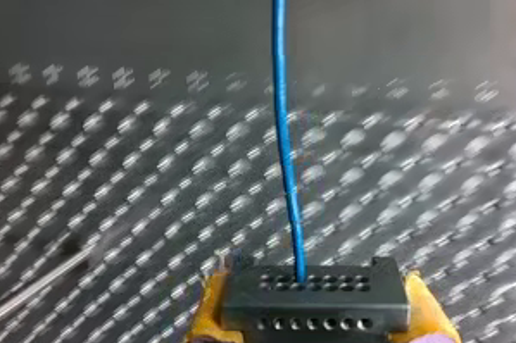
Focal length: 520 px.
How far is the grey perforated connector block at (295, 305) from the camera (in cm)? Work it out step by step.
Actual size ~ 4.0 cm
Opposite edges: (223, 309), (405, 299)
Size in the image = sqrt((405 - 223)**2 + (309 - 299)**2) = 182 px
Depth = focal length * actual size / size in the image = 520 * 4.0 / 182 = 11.4 cm
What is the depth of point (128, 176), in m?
0.290
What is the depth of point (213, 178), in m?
0.281
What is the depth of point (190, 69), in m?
0.261
